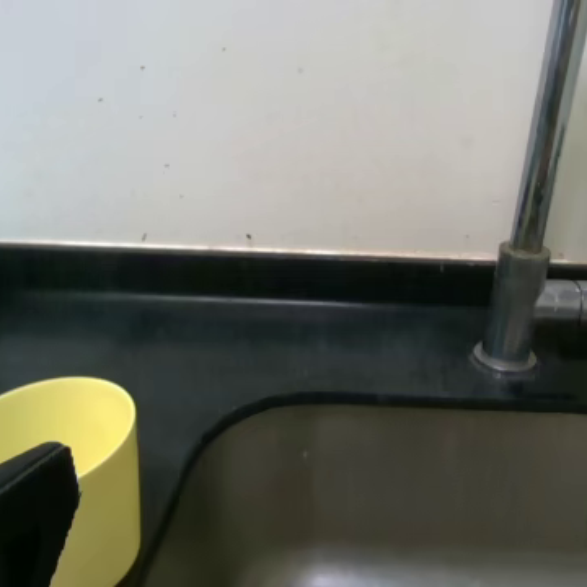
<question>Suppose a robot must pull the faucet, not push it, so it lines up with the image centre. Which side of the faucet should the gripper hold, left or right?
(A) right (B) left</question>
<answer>B</answer>
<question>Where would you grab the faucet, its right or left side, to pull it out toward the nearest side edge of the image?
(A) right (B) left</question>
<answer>A</answer>
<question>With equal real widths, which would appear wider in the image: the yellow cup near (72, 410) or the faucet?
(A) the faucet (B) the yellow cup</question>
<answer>B</answer>
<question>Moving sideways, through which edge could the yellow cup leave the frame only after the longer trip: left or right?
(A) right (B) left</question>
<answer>A</answer>
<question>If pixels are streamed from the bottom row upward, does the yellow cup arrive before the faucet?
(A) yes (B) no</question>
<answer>A</answer>
